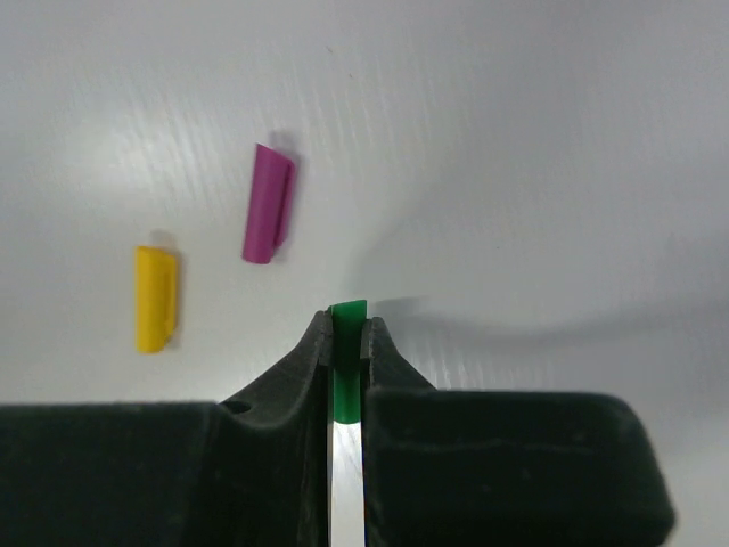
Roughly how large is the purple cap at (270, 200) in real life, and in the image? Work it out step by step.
Physical span ≈ 4.1 cm
Edge pixels: (262, 263), (277, 150)
Span in pixels = √((277 − 262)² + (263 − 150)²) = 114 px
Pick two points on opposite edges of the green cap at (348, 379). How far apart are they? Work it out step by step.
Physical span ≈ 3.7 cm
Edge pixels: (348, 302), (348, 424)
Span in pixels = 424 − 302 = 122 px
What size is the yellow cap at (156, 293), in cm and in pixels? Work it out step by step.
Physical span ≈ 4.2 cm
Edge pixels: (156, 246), (156, 352)
Span in pixels = 352 − 246 = 106 px
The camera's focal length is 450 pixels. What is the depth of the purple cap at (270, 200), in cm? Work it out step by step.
Distance from the camera = focal length × physical span ÷ span in pixels = 450 × 4.1 ÷ 114 = 16.2 cm
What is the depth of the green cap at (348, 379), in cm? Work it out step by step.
Distance from the camera = focal length × physical span ÷ span in pixels = 450 × 3.7 ÷ 122 = 13.6 cm
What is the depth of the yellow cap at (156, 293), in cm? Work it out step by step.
Distance from the camera = focal length × physical span ÷ span in pixels = 450 × 4.2 ÷ 106 = 17.8 cm
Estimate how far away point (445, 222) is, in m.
0.16
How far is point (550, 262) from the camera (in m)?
0.16
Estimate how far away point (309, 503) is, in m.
0.08
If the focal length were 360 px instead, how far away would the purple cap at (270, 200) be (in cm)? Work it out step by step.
Distance from the camera = focal length × physical span ÷ span in pixels = 360 × 4.1 ÷ 114 = 12.9 cm
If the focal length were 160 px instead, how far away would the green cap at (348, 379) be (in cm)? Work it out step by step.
Distance from the camera = focal length × physical span ÷ span in pixels = 160 × 3.7 ÷ 122 = 4.9 cm
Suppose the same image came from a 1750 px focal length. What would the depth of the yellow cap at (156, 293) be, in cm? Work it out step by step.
Distance from the camera = focal length × physical span ÷ span in pixels = 1750 × 4.2 ÷ 106 = 69.3 cm
